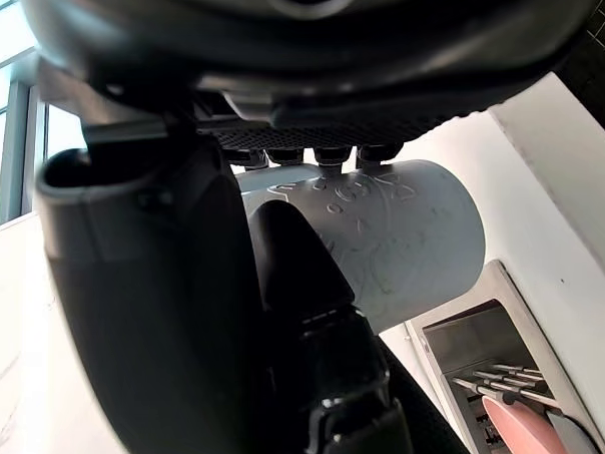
Prompt: Is the spot at (565, 248) or is the cup @ (400, 246) the farther one from the camera?
Response: Comparing how far the spot at (565, 248) and the cup @ (400, 246) are from the camera, the farther is the spot at (565, 248).

Prompt: Please estimate how far the spot at (429, 299) lies from the cup @ (400, 246).
Response: The real-world distance between the spot at (429, 299) and the cup @ (400, 246) is approximately 2.2 centimeters.

Prompt: Find how much deeper the spot at (534, 162) is than the spot at (429, 299) in this image.
Response: In this image, the spot at (534, 162) is behind the spot at (429, 299) by roughly 4.2 centimeters.

Prompt: how far away is the spot at (559, 135) from the camera in this shot
Response: The range from the camera to the spot at (559, 135) is 14.2 centimeters.

Prompt: Let me know the depth of the spot at (586, 397).
Response: The depth at the spot at (586, 397) is 16.1 centimeters.

